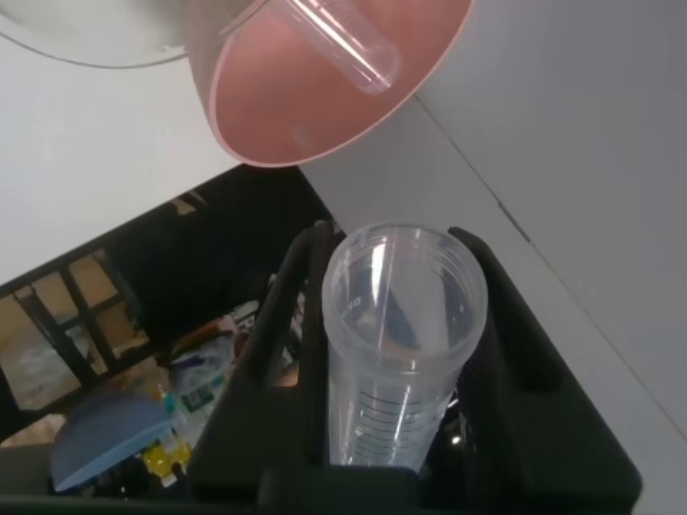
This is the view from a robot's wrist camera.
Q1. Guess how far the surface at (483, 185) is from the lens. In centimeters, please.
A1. 42.0 centimeters

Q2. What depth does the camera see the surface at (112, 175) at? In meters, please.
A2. 0.310 meters

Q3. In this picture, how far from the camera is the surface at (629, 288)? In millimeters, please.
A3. 342 millimeters

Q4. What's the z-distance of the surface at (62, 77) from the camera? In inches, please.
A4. 8.9 inches

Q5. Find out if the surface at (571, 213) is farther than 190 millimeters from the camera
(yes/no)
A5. yes

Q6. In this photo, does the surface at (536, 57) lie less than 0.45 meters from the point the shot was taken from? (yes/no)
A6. yes

